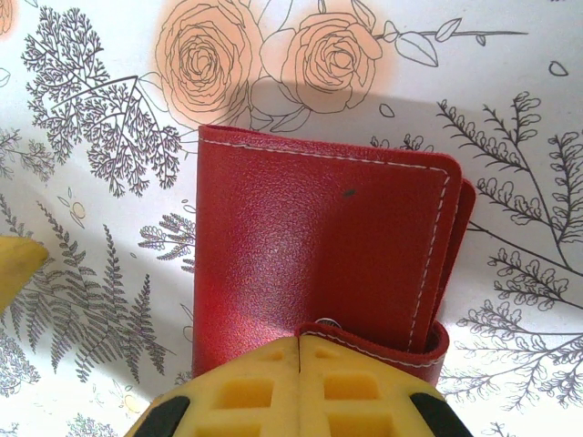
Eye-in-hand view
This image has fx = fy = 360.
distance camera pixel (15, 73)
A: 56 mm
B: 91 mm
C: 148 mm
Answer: C
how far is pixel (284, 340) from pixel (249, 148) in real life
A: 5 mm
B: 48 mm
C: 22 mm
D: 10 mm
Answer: B
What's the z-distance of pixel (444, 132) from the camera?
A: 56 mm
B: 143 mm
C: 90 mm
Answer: C
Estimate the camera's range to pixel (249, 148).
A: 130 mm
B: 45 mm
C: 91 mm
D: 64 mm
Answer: C
